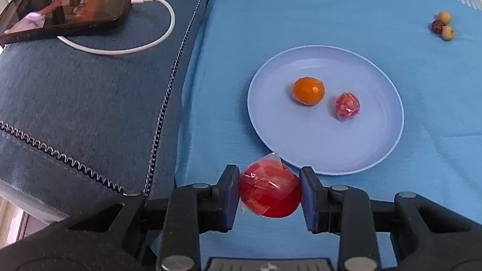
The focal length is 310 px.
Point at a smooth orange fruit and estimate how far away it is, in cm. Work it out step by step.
Pixel: (308, 89)
Endpoints: (292, 91), (324, 91)
Size in the image = 324 - 292 = 32 px
Physical size ~ 4.1 cm
Depth = focal length * physical size / size in the image = 310 * 4.1 / 32 = 39.7 cm
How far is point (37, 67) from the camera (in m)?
0.224
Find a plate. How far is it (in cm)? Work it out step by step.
Pixel: (308, 136)
Endpoints: (250, 84), (400, 135)
Size in the image = sqrt((400 - 250)**2 + (135 - 84)**2) = 158 px
Physical size ~ 20.2 cm
Depth = focal length * physical size / size in the image = 310 * 20.2 / 158 = 39.6 cm
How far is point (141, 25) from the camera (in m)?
0.303
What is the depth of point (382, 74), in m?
0.419
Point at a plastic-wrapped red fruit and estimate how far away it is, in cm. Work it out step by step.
Pixel: (348, 106)
Endpoints: (343, 93), (350, 118)
Size in the image = sqrt((350 - 343)**2 + (118 - 93)**2) = 26 px
Physical size ~ 3.3 cm
Depth = focal length * physical size / size in the image = 310 * 3.3 / 26 = 39.3 cm
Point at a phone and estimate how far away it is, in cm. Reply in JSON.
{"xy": [87, 8], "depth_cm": 26.3}
